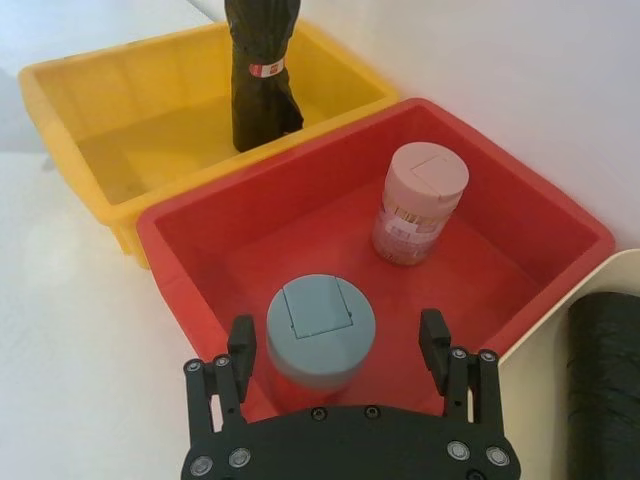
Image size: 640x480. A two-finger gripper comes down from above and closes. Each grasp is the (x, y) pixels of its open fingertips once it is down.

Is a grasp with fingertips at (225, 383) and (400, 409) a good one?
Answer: No

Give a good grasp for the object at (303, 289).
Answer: [[248, 333], [386, 358]]

